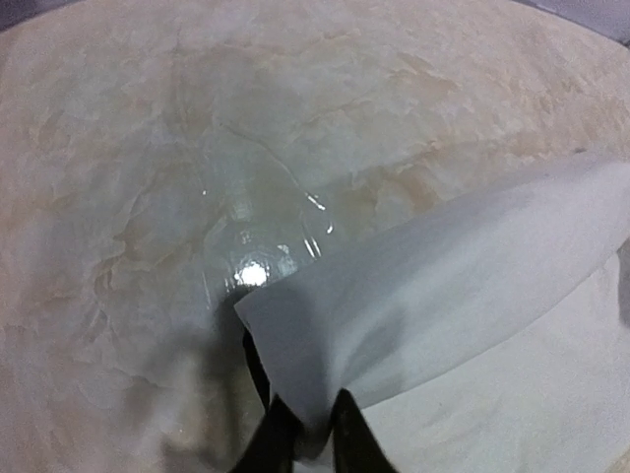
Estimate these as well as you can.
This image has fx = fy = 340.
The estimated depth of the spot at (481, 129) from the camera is 21 cm.
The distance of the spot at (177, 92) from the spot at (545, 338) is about 29 cm.
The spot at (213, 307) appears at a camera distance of 16 cm.
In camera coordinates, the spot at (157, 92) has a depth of 18 cm.
